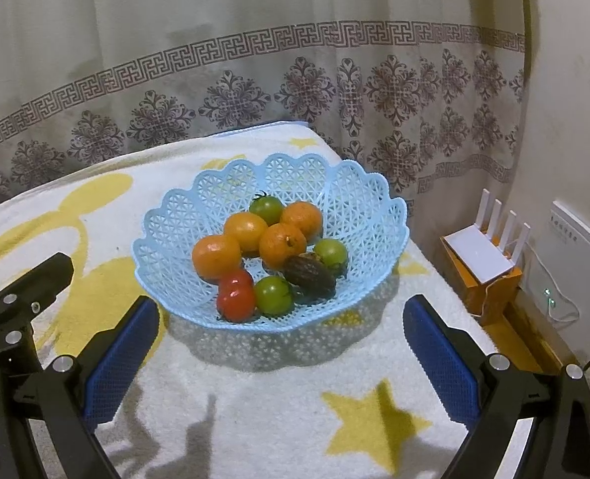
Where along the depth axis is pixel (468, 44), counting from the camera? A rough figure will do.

588 mm

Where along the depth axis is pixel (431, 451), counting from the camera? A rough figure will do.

131 mm

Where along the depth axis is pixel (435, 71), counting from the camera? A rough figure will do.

599 mm

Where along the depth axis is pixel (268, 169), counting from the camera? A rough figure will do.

319 mm

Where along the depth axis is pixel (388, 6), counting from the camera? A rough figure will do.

425 mm

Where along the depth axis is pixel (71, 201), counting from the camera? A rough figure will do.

420 mm

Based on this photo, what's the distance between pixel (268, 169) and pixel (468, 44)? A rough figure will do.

706 mm

